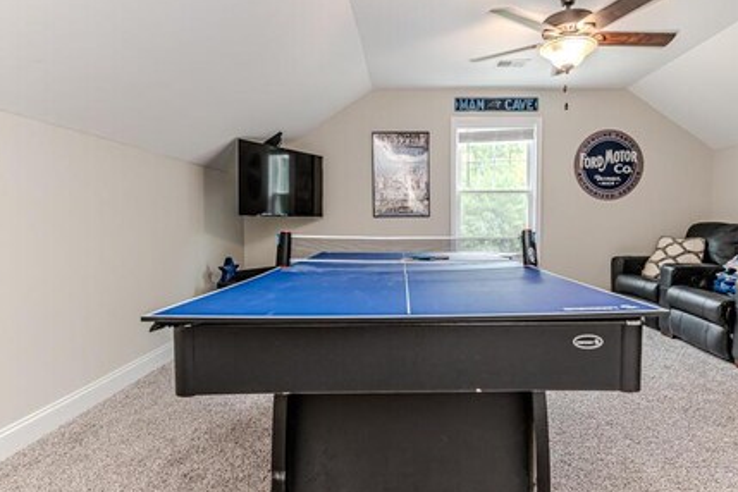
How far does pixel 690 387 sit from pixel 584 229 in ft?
7.88

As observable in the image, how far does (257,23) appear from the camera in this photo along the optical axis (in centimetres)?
275

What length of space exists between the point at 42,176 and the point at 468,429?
230 centimetres

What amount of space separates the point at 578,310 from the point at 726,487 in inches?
49.3

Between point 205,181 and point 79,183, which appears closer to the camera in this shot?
point 79,183

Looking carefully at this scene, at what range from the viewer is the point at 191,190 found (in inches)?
155

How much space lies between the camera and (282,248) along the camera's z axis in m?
2.48

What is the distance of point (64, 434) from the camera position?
2385mm

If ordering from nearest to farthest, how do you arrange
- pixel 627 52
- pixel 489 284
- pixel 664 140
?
pixel 489 284
pixel 627 52
pixel 664 140

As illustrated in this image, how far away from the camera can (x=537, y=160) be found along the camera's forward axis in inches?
188

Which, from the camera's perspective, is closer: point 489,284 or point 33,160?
point 489,284

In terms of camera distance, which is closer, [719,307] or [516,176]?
[719,307]

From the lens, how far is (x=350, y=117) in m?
4.91

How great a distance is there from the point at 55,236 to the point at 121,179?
2.08 ft

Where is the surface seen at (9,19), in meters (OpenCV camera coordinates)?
(-1.30, -0.83, 1.84)

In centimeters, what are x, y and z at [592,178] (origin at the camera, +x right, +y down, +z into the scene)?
(240, -72, 474)

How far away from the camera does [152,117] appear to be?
2.99 metres

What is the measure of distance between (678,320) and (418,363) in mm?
3416

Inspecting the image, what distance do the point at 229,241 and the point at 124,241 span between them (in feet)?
5.43

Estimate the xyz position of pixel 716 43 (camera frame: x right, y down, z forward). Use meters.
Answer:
(2.64, -1.53, 3.28)

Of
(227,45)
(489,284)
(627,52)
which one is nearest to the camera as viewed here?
(489,284)

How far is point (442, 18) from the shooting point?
3122mm

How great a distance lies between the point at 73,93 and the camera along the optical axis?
7.76 ft
